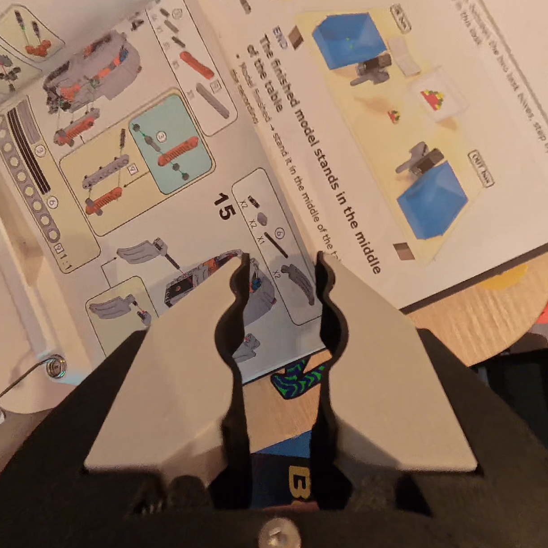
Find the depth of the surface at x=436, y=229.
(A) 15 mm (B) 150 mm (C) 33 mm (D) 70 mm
(B)
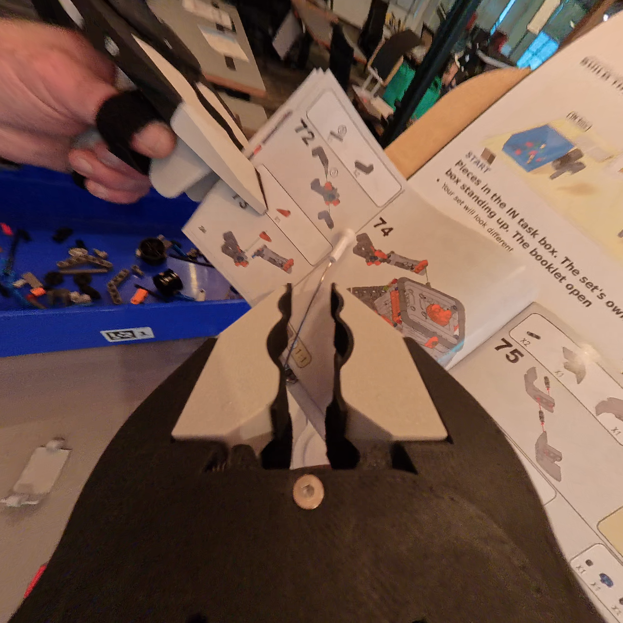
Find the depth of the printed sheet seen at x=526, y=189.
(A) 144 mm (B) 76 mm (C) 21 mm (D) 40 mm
(A)
